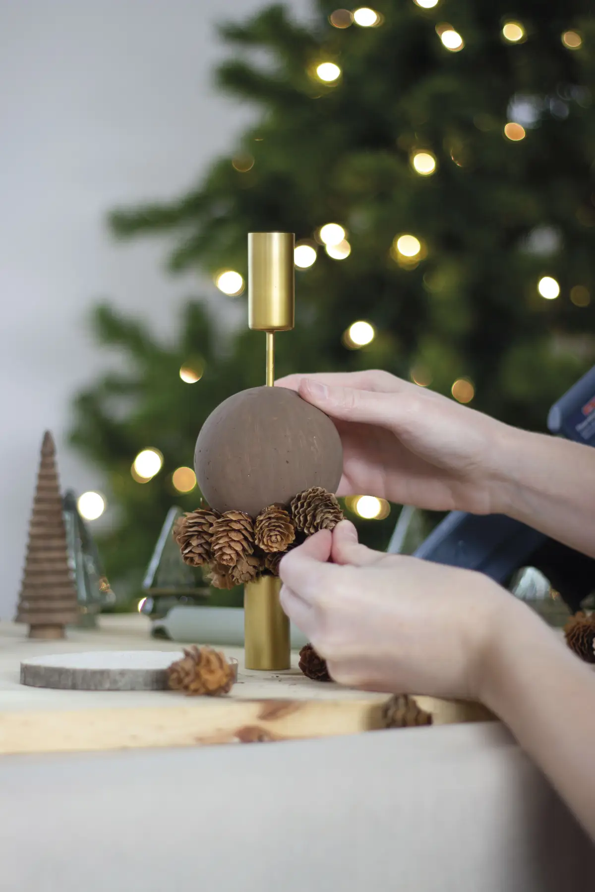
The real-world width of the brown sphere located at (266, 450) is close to 8.9 cm.
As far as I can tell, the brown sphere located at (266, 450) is 86.3 cm from the camera.
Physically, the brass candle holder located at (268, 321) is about 28.1 cm in length.
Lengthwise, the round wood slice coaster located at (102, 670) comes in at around 11.9 cm.
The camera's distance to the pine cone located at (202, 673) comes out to 76.1 cm.
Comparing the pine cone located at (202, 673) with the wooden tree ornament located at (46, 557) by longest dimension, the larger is the wooden tree ornament.
